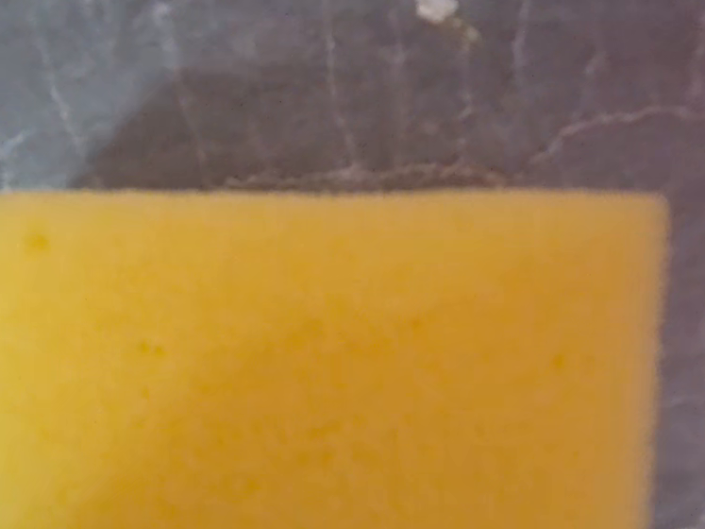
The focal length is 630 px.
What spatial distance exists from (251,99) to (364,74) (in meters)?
0.016

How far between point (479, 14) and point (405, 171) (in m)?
0.021

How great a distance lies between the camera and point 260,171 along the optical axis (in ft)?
0.294

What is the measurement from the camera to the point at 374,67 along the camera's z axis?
0.091 meters

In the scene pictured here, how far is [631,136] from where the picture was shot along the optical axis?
3.74 inches

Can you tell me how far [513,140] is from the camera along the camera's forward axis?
0.093m

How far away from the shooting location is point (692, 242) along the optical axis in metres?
0.096

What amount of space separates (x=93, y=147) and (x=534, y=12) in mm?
62

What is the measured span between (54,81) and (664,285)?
0.088m

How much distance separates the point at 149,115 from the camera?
88 mm

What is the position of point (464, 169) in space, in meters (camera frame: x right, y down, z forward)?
(0.015, -0.012, 0.093)

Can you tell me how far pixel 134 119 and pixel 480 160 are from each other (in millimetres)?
48

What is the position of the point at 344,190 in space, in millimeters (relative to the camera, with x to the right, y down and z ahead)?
(-2, -9, 91)

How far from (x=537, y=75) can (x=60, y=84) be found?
6.5 centimetres

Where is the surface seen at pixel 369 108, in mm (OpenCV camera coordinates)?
(2, -19, 91)

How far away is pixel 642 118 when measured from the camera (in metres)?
0.095

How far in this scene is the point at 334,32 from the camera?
9.1 cm

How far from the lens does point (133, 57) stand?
88 millimetres
